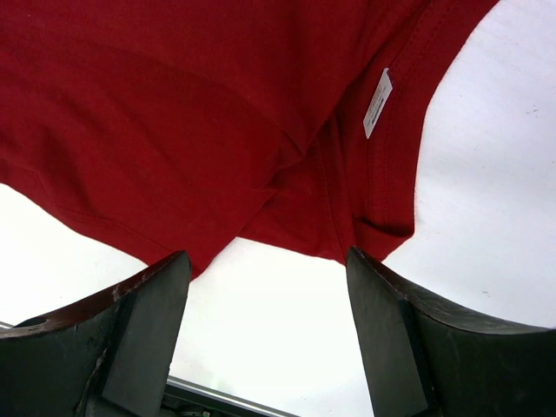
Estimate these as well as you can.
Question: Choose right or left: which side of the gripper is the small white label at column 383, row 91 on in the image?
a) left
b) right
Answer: b

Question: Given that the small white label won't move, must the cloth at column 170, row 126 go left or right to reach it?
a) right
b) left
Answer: a

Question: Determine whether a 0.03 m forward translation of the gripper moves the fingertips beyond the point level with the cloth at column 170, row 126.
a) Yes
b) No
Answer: b

